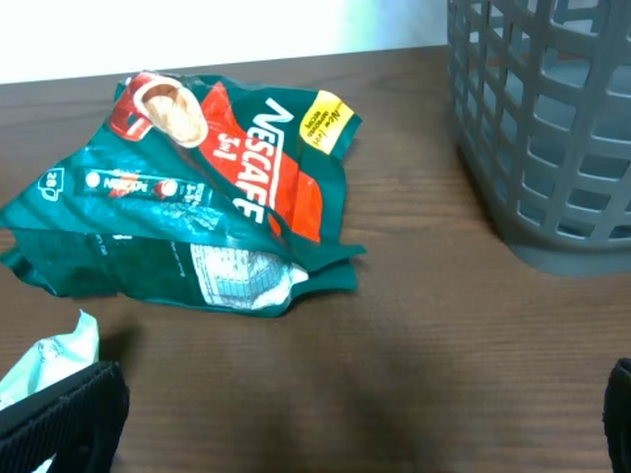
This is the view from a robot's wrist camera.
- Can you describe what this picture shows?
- A crumpled green and red Nescafe 3in1 packet lies on a brown wood-look surface, with a gray plastic basket at the upper right, a small pale green crumpled wrapper at the lower left, and black gripper fingers at the lower edges.
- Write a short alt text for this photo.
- A crumpled green wrapper and a gray slotted basket sit on a brown tabletop, with dark gripper tips at the edges.
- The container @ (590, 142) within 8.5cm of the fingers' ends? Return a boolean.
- False
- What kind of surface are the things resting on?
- A dark brown wood-look surface
